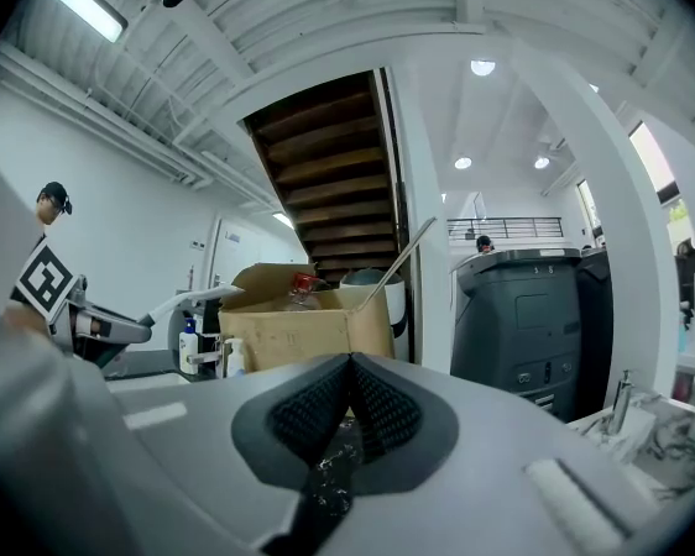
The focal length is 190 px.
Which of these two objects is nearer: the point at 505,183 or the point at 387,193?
the point at 387,193

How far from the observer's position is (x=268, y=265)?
651 millimetres

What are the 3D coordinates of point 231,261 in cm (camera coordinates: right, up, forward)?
(-187.7, 25.0, 277.1)

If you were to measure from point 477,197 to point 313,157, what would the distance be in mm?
5621

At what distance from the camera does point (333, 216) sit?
2.039 meters

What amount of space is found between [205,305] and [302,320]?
2.943 feet

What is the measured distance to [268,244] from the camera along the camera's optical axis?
354.4 centimetres

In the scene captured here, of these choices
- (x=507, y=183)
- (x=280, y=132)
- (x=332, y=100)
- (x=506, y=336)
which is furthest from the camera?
(x=507, y=183)

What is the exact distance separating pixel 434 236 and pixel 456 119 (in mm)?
4392

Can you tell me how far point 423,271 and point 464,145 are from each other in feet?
16.691

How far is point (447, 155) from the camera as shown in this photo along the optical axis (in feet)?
13.022

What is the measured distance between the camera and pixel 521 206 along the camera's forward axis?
4326 mm

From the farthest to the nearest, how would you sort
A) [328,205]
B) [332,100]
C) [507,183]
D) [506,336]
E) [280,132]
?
1. [507,183]
2. [328,205]
3. [280,132]
4. [332,100]
5. [506,336]

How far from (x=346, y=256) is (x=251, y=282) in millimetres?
1977

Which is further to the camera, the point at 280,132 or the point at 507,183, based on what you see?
the point at 507,183

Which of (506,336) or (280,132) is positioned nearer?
(506,336)

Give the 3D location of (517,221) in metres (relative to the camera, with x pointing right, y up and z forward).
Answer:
(5.256, 1.661, 4.411)

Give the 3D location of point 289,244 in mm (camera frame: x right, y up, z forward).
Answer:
(-1298, 757, 4082)

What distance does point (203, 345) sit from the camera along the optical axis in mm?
539

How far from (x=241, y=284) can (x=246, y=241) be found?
2.883 metres

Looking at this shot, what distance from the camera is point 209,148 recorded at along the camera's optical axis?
5.329ft

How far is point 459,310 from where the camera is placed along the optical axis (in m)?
0.802

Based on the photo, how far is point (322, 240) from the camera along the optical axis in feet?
7.744
